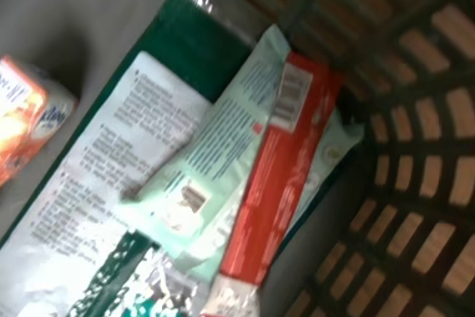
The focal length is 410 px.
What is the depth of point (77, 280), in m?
0.225
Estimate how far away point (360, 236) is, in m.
0.227
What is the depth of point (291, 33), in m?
0.215
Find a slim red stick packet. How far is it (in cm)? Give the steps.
Location: (311, 82)
Edge pixels: (247, 191), (296, 207)
Size in pixels = sqrt((296 - 247)**2 + (207 - 191)**2) = 52 px
Real size ~ 2.8 cm
Depth = focal length * real size / size in pixels = 410 * 2.8 / 52 = 22.1 cm
